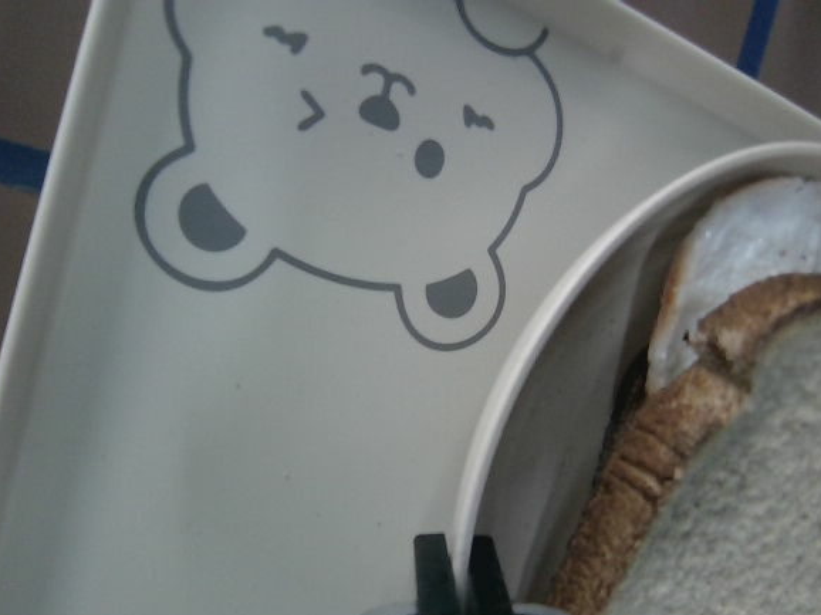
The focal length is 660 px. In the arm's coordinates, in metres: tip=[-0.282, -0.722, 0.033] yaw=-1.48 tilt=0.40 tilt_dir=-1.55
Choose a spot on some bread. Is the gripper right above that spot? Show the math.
Bread: at (716, 472)
Where the gripper would land: (405, 534)
Offset right in the picture ≈ 0.049 m
Offset up in the picture ≈ 0.030 m
Picture right, in the arm's axes = (cos(yaw), sin(yaw)) = (cos(-1.48), sin(-1.48)) = (0.091, -0.996)
Picture up, in the arm's axes = (-sin(yaw), cos(yaw)) = (0.996, 0.091)
Move = offset right × picture right + offset up × picture up = 0.049 × (0.091, -0.996) + 0.030 × (0.996, 0.091) = (0.034, -0.046) m
Target = tip + move = (-0.282, -0.722) + (0.034, -0.046) = (-0.248, -0.768) m
Distance to move = √(0.034² + (-0.046)²) = 0.057 m
Lined up (within 0.02 m)? 0.057 ≥ 0.02, so no
